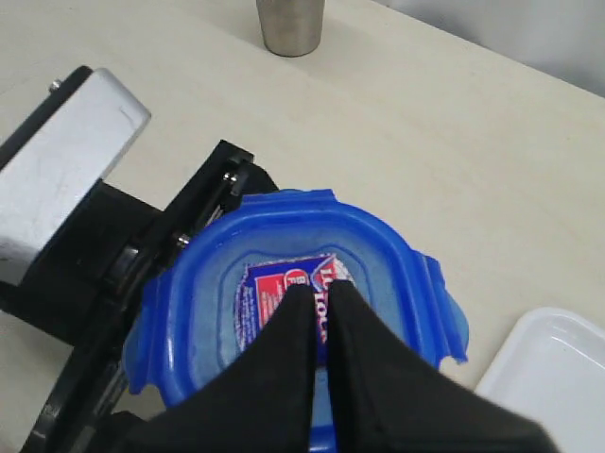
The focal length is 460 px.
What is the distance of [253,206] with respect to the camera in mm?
165

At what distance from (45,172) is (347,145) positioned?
32.5cm

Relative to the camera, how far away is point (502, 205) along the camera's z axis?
0.39 m

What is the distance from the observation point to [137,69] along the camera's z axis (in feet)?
1.64

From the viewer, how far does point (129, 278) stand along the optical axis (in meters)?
0.17

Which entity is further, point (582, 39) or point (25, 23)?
point (25, 23)

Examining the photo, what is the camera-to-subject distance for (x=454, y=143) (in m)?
0.43

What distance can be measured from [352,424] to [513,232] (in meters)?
0.34

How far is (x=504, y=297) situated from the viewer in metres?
0.34

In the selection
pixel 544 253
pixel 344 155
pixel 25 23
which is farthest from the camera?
pixel 25 23

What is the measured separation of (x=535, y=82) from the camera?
0.48 m

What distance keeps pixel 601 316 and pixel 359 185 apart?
201 mm

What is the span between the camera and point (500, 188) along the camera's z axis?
0.40 metres

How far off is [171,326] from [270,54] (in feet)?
1.40

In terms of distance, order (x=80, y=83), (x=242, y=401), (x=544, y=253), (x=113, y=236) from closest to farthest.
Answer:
1. (x=242, y=401)
2. (x=80, y=83)
3. (x=113, y=236)
4. (x=544, y=253)

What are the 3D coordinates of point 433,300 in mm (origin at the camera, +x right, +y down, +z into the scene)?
(40, 28, 143)

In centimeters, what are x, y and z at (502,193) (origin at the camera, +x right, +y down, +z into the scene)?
(17.0, -1.2, 39.7)

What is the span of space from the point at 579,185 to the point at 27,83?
21.18 inches

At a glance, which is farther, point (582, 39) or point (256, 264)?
point (582, 39)

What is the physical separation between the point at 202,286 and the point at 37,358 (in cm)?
23.3

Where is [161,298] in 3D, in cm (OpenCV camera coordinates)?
(-4.4, 2.9, 14.8)

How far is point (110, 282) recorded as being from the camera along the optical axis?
0.17 metres

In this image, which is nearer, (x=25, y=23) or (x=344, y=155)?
(x=344, y=155)
